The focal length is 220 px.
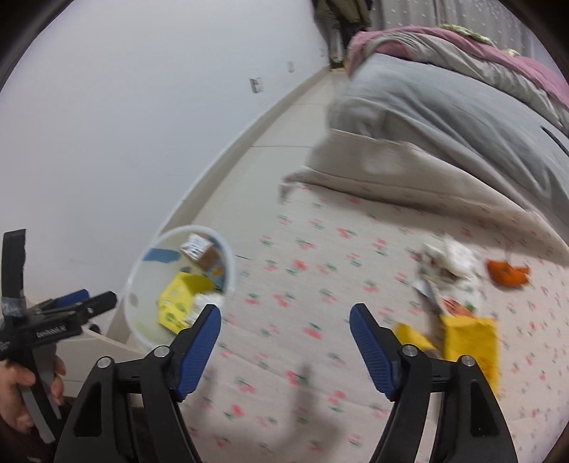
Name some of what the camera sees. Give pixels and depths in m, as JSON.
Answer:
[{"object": "grey quilt", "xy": [445, 118], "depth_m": 0.159}]

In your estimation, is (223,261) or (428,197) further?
(223,261)

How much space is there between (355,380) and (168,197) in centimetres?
76.1

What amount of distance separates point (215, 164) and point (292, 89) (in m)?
0.99

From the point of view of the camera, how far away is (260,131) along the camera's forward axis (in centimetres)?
106.6

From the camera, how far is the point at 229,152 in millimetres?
899

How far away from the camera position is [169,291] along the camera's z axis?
1.014 ft

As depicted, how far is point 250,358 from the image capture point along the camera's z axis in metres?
0.18

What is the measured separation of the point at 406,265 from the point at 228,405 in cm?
21.9

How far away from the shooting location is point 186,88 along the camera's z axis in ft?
1.97

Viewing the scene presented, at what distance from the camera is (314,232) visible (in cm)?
24.1

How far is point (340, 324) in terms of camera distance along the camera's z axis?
0.600 ft

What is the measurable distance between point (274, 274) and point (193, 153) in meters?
0.73

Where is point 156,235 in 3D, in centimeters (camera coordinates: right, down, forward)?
(-44.0, -4.9, 65.5)

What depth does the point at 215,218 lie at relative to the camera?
2.488ft

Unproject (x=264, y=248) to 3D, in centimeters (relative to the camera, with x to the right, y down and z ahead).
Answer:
(-2.2, -0.1, 24.0)

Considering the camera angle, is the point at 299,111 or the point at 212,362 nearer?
the point at 212,362

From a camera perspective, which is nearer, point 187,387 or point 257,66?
point 187,387
